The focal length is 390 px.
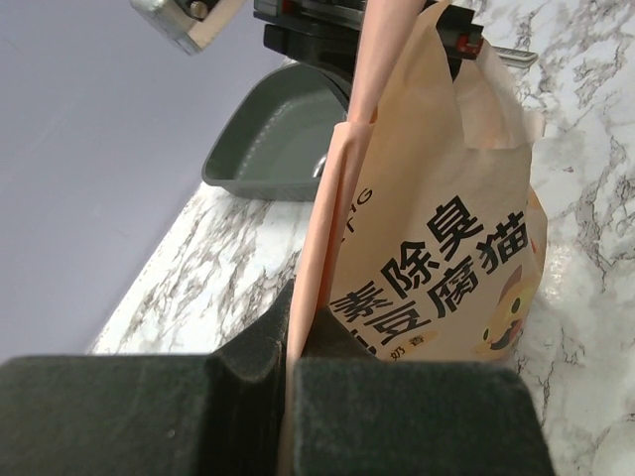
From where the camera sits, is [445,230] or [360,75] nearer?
[360,75]

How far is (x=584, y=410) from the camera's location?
0.869ft

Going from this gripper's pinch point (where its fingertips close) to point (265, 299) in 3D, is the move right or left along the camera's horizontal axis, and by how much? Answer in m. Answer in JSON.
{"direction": "left", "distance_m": 0.062}

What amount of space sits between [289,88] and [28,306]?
1.785 ft

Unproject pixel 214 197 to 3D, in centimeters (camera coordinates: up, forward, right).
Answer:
(7.9, 68.1, -18.5)

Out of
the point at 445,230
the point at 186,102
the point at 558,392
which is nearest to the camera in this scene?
the point at 445,230

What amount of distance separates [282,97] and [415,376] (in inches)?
28.60

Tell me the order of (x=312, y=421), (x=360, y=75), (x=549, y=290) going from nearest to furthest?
(x=312, y=421), (x=360, y=75), (x=549, y=290)

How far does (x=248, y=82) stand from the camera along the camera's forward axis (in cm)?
79.8

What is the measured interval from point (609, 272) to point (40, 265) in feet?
2.317

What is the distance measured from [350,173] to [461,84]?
0.447 ft

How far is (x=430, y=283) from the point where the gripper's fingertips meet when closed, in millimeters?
62

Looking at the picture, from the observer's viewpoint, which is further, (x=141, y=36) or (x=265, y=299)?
(x=141, y=36)

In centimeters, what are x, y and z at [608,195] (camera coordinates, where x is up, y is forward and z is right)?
(4.1, 33.2, 24.9)

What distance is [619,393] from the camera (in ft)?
0.853

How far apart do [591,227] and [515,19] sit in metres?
0.345

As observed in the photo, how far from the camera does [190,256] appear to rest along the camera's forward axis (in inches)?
24.48

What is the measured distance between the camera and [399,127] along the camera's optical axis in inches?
5.58

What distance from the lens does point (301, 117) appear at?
66.7 cm

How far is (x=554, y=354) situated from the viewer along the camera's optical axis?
11.48 inches

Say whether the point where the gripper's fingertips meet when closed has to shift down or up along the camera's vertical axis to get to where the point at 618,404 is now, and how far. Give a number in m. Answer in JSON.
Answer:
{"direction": "down", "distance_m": 0.089}

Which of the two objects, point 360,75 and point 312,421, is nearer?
point 312,421

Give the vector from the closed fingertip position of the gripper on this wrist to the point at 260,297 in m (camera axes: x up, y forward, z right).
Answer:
(-0.051, 0.340, -0.069)

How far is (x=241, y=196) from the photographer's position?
618 mm

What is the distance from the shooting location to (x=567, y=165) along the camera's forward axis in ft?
1.204

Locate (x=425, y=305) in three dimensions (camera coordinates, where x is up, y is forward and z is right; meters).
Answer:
(-0.029, 0.180, 0.049)

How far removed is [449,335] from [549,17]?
0.491 meters
